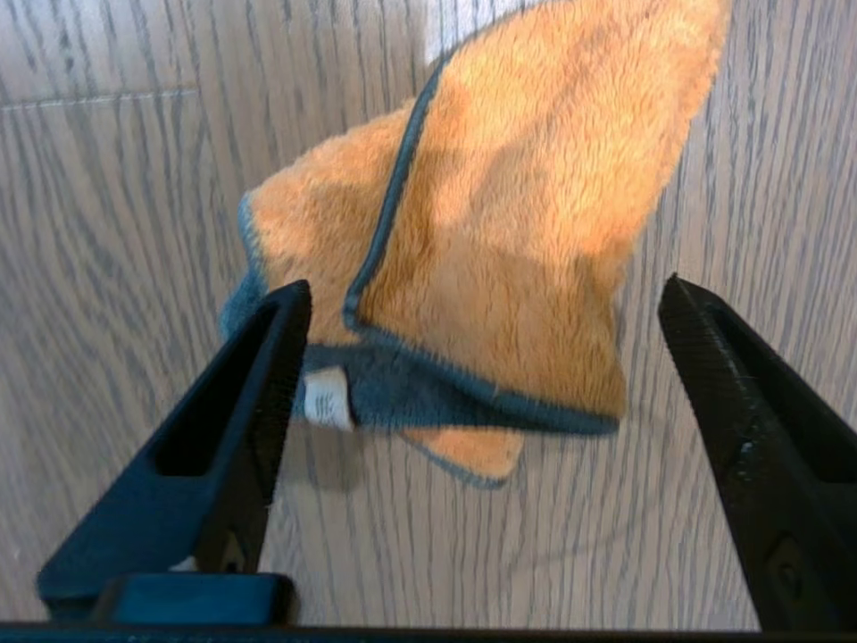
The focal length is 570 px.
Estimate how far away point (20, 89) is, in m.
0.181
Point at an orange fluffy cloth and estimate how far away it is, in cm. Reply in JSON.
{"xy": [454, 220], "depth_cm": 16.3}
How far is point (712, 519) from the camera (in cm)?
26.2
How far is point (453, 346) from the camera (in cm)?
15.7
